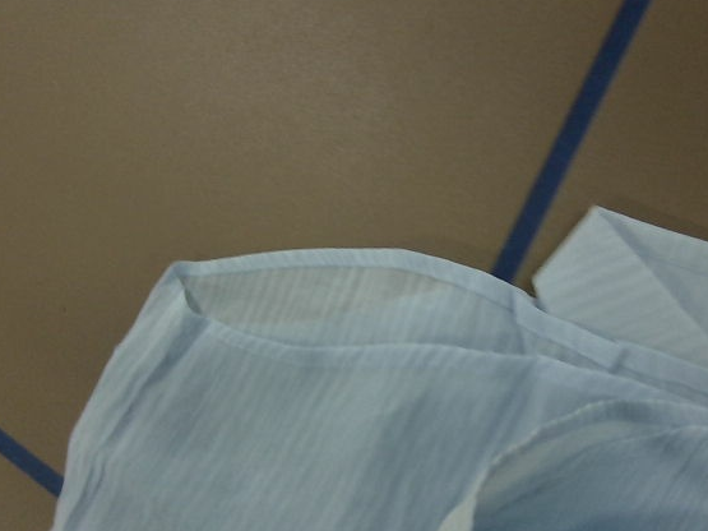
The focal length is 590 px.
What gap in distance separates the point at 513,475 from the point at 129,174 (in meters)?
0.232

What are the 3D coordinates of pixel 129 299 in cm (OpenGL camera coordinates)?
(-11.1, -1.7, -29.6)

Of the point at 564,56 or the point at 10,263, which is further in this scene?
the point at 10,263

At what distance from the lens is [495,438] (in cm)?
22.9

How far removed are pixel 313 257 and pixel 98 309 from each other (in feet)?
0.389

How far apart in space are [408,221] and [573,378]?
0.092 metres

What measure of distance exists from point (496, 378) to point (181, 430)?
144 mm

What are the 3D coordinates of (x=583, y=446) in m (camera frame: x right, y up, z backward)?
(0.081, -0.064, -0.206)

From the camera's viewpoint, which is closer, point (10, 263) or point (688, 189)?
point (688, 189)

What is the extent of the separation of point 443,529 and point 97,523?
17.2 cm

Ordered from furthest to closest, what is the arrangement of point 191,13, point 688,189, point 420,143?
point 191,13 → point 420,143 → point 688,189

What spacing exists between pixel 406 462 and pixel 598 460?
0.074 m

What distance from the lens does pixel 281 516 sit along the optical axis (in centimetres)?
24.7

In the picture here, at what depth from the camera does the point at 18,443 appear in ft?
1.000

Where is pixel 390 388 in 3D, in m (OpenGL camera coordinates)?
(0.015, -0.051, -0.245)

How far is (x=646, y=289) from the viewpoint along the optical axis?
22.3 cm

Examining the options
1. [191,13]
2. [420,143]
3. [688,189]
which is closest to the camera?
[688,189]

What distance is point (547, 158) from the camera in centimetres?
24.1

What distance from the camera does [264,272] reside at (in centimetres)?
27.2

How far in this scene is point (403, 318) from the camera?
0.809ft

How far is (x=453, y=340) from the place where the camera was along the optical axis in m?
0.240

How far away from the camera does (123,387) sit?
11.12 inches

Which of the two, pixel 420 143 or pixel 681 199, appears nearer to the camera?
pixel 681 199
